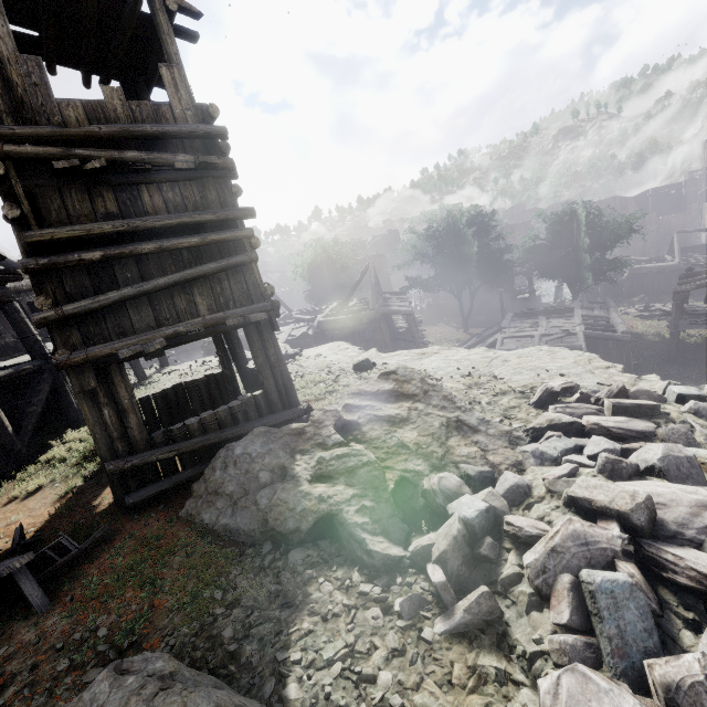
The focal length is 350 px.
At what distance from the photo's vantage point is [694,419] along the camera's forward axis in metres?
5.34

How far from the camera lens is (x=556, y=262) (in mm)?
32125

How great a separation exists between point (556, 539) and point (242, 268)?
21.8 feet

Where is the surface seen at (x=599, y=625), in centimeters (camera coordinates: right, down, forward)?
(196, 217, 282)

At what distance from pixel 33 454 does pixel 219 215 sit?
9224 mm

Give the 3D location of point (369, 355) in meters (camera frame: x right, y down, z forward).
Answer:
(0.60, 0.06, 13.30)

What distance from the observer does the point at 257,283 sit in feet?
24.1

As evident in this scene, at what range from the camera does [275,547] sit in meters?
4.84

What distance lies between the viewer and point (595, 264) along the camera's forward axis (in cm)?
3116

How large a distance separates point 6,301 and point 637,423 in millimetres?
15405

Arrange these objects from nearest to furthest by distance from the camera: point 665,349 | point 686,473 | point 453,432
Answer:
point 686,473 → point 453,432 → point 665,349

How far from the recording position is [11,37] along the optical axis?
5.21m

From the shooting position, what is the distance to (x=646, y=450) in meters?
4.45

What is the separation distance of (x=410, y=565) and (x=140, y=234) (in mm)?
6665

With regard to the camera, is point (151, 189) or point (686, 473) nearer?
point (686, 473)

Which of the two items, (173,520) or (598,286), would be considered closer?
(173,520)

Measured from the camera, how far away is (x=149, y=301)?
6332 mm

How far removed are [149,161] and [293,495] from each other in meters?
5.99

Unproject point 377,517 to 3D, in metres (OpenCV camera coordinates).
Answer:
(0.31, 2.13, 4.59)

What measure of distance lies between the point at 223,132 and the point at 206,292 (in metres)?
3.01

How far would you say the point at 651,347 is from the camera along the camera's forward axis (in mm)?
26172

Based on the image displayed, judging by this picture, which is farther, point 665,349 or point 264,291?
point 665,349

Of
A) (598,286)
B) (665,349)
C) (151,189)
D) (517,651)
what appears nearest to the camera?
(517,651)
